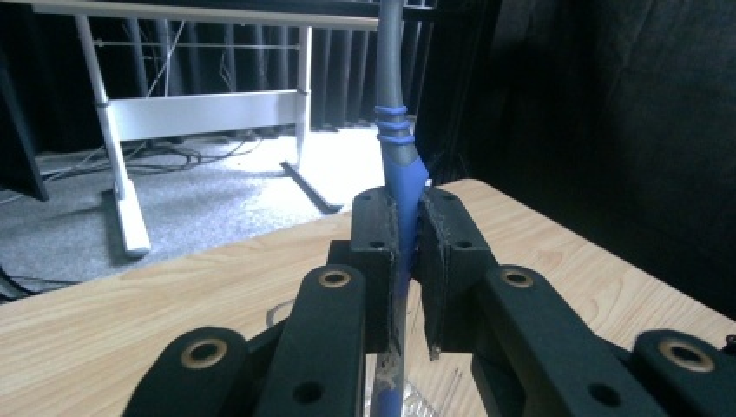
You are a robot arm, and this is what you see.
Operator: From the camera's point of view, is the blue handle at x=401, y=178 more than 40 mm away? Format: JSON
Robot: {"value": true}
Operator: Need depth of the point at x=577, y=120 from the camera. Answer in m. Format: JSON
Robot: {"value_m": 1.225}
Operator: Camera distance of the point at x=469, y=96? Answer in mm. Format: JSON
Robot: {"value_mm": 1443}
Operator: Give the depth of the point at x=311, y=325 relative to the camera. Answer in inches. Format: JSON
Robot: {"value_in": 2.4}
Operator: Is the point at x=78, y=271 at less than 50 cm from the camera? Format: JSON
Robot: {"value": false}
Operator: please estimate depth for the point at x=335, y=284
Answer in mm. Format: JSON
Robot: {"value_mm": 71}
